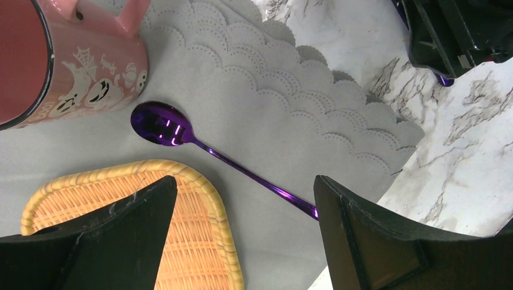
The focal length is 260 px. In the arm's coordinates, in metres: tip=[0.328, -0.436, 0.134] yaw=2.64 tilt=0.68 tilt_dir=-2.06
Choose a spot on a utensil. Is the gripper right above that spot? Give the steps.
Utensil: pixel (161, 124)
Spot straight below the gripper: (250, 147)
Gap right in the image ≈ -0.077 m
Gap up in the image ≈ 0.024 m
Image right, in the arm's axes = (cos(yaw), sin(yaw)) = (cos(2.64), sin(2.64)) = (-0.877, 0.481)
Image up, in the arm's axes = (-sin(yaw), cos(yaw)) = (-0.481, -0.877)
Move = gap right * image right + gap up * image up = -0.077 * (-0.877, 0.481) + 0.024 * (-0.481, -0.877) = (0.056, -0.058) m
Target = tip + move = (0.328, -0.436) + (0.056, -0.058) = (0.384, -0.494) m
Distance to move = sqrt(0.056^2 + (-0.058)^2) = 0.081 m
Lined up (within 0.02 m)? 0.081 >= 0.02, so no
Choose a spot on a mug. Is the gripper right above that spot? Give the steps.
Mug: pixel (74, 57)
Spot straight below the gripper: (250, 147)
Gap right in the image ≈ -0.091 m
Gap up in the image ≈ 0.068 m
Image right, in the arm's axes = (cos(yaw), sin(yaw)) = (cos(2.64), sin(2.64)) = (-0.877, 0.481)
Image up, in the arm's axes = (-sin(yaw), cos(yaw)) = (-0.481, -0.877)
Move = gap right * image right + gap up * image up = -0.091 * (-0.877, 0.481) + 0.068 * (-0.481, -0.877) = (0.047, -0.103) m
Target = tip + move = (0.328, -0.436) + (0.047, -0.103) = (0.375, -0.539) m
Distance to move = sqrt(0.047^2 + (-0.103)^2) = 0.113 m
Lined up (within 0.02 m)? 0.113 >= 0.02, so no
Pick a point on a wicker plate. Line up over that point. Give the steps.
Wicker plate: pixel (200, 266)
Spot straight below the gripper: (250, 147)
Gap right in the image ≈ -0.053 m
Gap up in the image ≈ -0.127 m
Image right, in the arm's axes = (cos(yaw), sin(yaw)) = (cos(2.64), sin(2.64)) = (-0.877, 0.481)
Image up, in the arm's axes = (-sin(yaw), cos(yaw)) = (-0.481, -0.877)
Move = gap right * image right + gap up * image up = -0.053 * (-0.877, 0.481) + (-0.127) * (-0.481, -0.877) = (0.108, 0.086) m
Target = tip + move = (0.328, -0.436) + (0.108, 0.086) = (0.436, -0.350) m
Distance to move = sqrt(0.108^2 + 0.086^2) = 0.138 m
Lined up before the move (within 0.02 m)? 0.138 >= 0.02, so no
